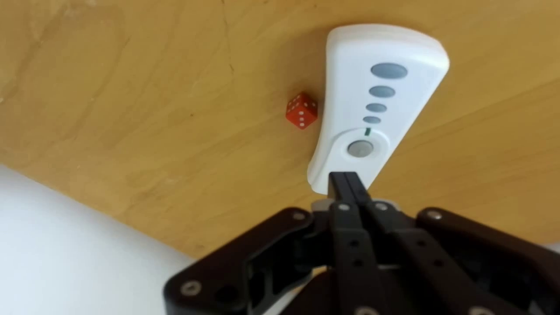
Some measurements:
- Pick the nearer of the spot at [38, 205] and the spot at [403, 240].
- the spot at [403, 240]
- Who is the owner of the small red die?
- The photo does not show who owns the die, so I cannot tell.
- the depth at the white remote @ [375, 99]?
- 16.8 centimetres
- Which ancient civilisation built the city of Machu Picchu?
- The Inca civilisation
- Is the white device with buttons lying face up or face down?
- Face up
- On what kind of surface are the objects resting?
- They are resting on a light brown surface with a wood grain.
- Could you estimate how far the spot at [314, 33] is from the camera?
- 17.6 centimetres
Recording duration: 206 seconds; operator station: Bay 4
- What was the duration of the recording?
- The recording lasted 206 seconds.
